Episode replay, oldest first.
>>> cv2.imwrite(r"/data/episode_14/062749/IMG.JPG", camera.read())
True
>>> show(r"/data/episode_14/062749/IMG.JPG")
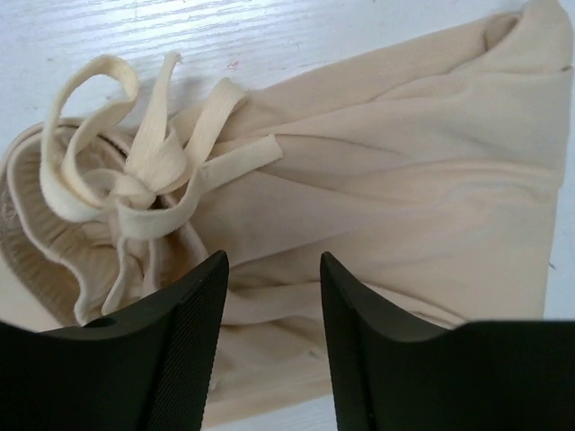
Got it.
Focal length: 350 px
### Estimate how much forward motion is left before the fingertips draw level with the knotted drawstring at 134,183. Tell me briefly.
Looks like 3 cm.

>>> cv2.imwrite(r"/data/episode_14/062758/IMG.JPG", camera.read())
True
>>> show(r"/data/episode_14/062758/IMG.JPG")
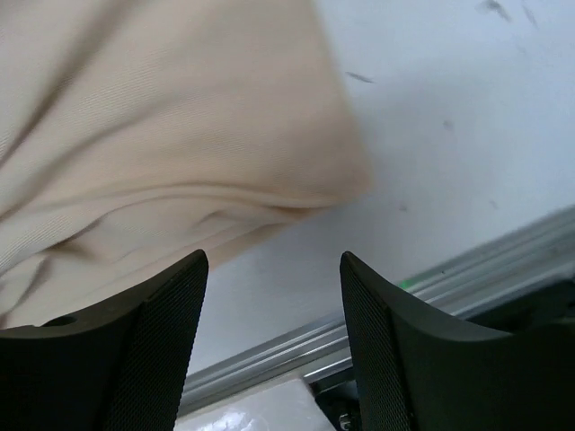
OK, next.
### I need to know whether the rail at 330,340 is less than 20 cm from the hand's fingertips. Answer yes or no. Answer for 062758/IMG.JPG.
Yes.

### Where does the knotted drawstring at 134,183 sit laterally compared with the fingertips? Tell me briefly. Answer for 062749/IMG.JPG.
It comes to 6 cm left.

